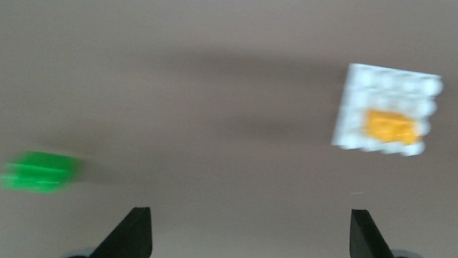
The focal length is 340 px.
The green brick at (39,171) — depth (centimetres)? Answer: About 45.0cm from the camera.
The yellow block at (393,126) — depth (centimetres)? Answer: About 51.1cm from the camera.
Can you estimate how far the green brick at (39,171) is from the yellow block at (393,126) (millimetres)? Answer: My estimate is 503mm.
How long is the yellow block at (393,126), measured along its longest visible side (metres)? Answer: That's around 0.086m.
